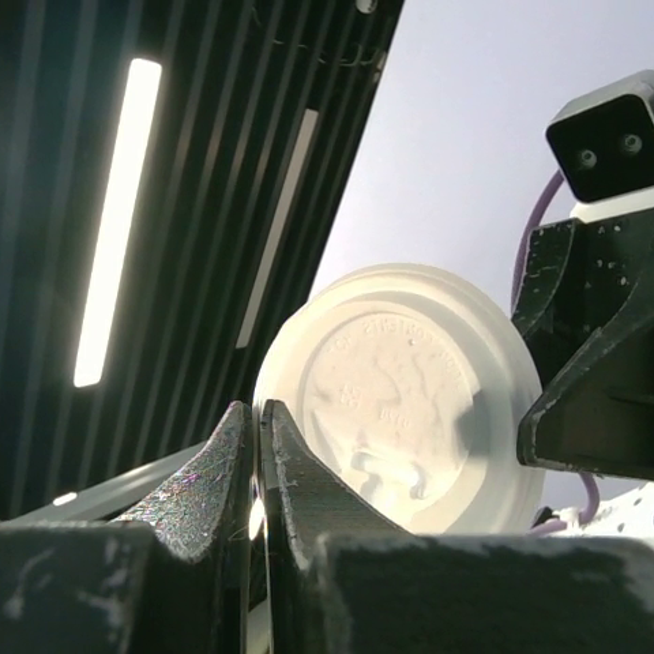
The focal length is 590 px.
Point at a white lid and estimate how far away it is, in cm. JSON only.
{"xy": [398, 371], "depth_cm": 16.5}
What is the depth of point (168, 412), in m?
2.621
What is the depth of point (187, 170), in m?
2.265
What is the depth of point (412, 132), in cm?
84.8
